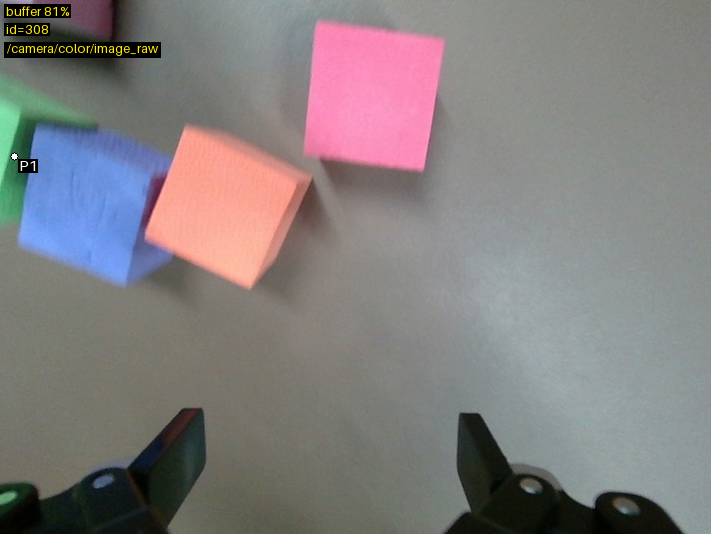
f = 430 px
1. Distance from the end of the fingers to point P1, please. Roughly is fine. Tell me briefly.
8in, roughly.
